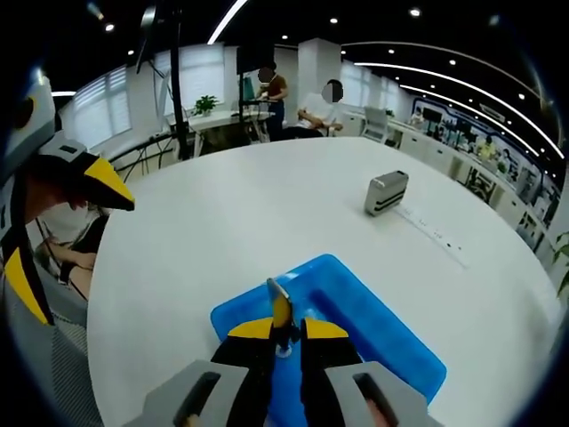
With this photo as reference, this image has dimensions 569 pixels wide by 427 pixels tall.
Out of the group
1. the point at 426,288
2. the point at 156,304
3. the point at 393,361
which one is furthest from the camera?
the point at 426,288

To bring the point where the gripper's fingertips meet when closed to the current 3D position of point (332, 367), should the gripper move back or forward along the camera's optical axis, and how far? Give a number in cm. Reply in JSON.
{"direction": "back", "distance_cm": 7.1}

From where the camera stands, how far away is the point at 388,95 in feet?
12.06

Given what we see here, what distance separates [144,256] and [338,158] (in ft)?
1.93

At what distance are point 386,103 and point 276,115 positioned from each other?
12.858ft

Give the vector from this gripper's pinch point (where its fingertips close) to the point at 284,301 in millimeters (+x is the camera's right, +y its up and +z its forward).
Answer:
(-5, 26, -41)

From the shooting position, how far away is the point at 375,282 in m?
0.22

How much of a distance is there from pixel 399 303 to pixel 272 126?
227.0cm

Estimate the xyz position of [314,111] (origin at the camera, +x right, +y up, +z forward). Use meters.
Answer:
(0.297, 1.245, 1.771)

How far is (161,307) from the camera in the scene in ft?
0.58

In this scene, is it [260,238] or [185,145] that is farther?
[185,145]

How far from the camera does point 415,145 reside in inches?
68.02

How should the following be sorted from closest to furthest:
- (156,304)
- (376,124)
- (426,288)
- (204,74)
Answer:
(156,304)
(426,288)
(376,124)
(204,74)

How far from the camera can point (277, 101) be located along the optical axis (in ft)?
5.94

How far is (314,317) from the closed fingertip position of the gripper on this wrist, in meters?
0.07

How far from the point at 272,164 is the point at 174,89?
549 millimetres

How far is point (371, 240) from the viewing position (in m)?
0.28

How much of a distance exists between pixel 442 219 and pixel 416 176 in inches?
10.35

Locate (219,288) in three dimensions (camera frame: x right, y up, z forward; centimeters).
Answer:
(-8.2, -7.6, 20.8)

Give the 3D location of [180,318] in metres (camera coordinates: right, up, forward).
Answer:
(-0.122, -0.105, 0.170)

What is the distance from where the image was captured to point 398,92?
364.3cm

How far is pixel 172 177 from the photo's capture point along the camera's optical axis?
1.511 feet

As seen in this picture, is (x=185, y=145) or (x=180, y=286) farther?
(x=185, y=145)

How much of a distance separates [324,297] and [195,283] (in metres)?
0.16

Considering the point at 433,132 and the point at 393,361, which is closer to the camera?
the point at 393,361

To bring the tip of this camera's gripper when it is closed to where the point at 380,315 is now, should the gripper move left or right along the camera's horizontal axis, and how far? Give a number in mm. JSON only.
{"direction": "right", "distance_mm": 79}

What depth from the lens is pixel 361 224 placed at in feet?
1.02
